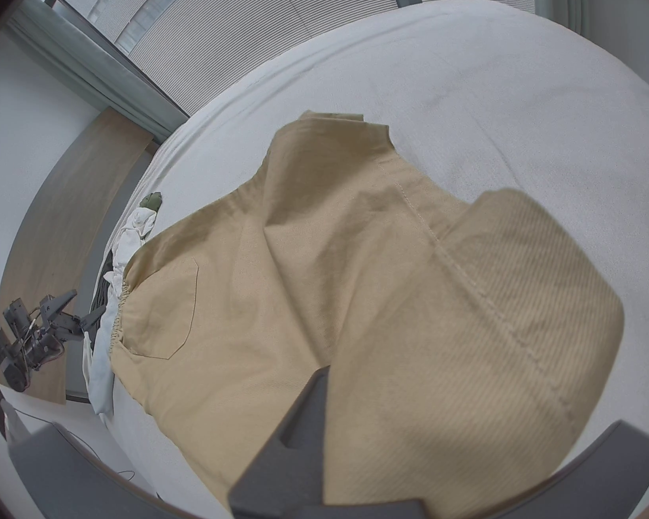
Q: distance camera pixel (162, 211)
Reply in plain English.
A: It's about 40 centimeters away.
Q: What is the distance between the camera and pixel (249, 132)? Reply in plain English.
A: Roughly 32 centimeters from the viewpoint.
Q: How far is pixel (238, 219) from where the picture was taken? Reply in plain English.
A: Roughly 19 centimeters.
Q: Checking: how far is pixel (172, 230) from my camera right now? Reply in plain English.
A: Roughly 21 centimeters.
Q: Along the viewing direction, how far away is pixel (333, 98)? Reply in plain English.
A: Looks like 24 centimeters.
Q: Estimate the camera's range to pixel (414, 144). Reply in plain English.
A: Roughly 15 centimeters.
